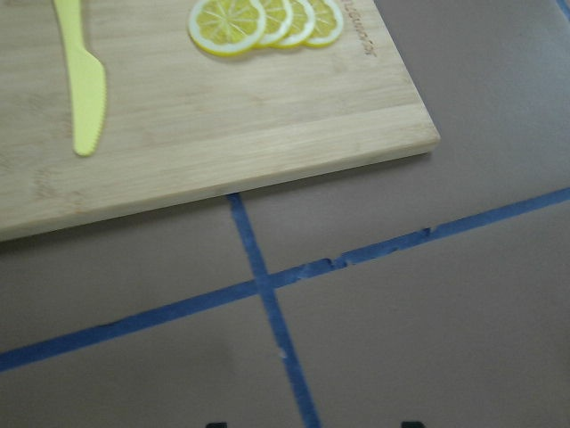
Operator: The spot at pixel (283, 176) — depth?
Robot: 28.6 cm
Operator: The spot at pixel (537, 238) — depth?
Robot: 31.5 cm
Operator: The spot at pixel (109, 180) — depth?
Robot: 25.8 cm
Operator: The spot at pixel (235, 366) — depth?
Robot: 24.6 cm
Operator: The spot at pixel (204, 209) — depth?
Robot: 27.7 cm
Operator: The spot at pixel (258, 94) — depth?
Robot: 29.9 cm
